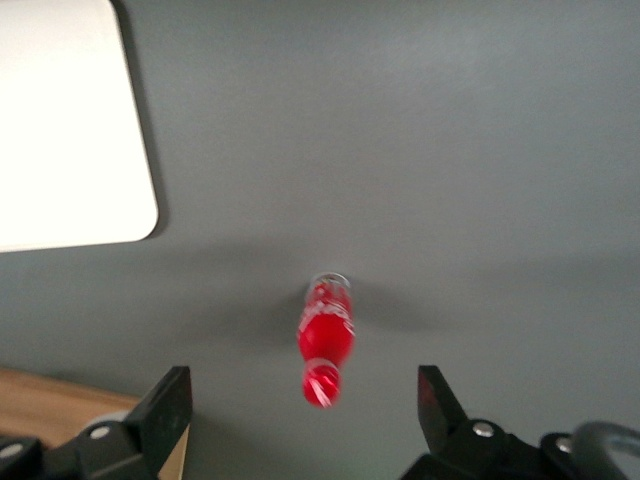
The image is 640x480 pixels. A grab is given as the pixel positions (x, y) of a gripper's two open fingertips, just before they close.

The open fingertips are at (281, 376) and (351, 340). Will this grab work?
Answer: Yes

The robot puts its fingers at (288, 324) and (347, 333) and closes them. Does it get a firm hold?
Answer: No

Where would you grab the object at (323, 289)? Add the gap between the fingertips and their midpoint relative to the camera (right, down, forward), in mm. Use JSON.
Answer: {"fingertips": [[283, 375], [357, 349]], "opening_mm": 62, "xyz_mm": [-3, 93, 294]}

